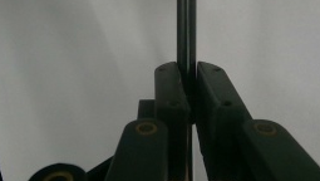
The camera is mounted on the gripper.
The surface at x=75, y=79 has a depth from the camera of 16.8 cm.
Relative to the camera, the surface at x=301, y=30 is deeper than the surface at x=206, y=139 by 6.6 cm.
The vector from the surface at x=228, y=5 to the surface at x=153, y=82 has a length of 6.3 cm.
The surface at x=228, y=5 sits 15.7 cm from the camera.
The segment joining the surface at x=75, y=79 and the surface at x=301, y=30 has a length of 13.5 cm.
